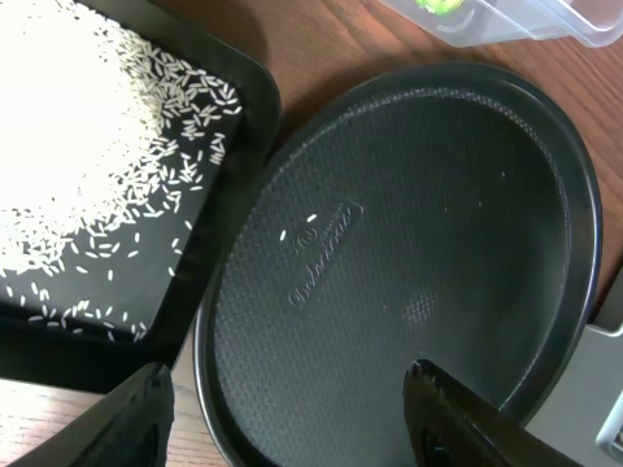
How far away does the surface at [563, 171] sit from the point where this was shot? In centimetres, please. 35.8 centimetres
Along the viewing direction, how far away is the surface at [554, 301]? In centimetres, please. 40.5 centimetres
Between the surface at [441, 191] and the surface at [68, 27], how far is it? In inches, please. 10.1 inches
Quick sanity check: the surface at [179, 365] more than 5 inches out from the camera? yes
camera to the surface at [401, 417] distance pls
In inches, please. 14.2 inches
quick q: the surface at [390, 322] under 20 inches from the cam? yes
